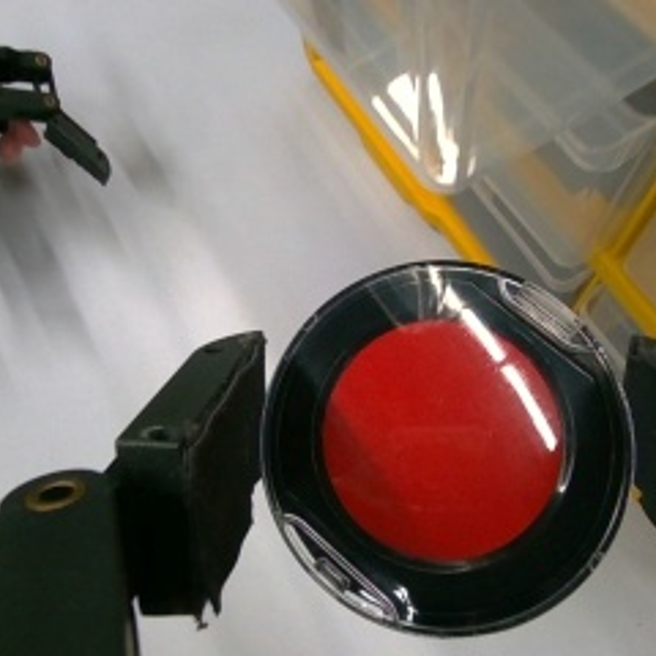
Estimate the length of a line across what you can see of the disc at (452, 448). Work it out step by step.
Physical size ~ 5.0 cm
Edges: (263, 448), (630, 448)
Apparent size = 630 - 263 = 367 px
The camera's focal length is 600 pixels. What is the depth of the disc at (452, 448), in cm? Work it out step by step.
Distance = focal length * physical size / apparent size = 600 * 5.0 / 367 = 8.2 cm
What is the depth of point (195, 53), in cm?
42.7
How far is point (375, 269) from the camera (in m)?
0.36
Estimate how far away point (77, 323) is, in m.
0.35
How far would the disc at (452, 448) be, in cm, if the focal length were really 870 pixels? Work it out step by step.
Distance = focal length * physical size / apparent size = 870 * 5.0 / 367 = 11.9 cm
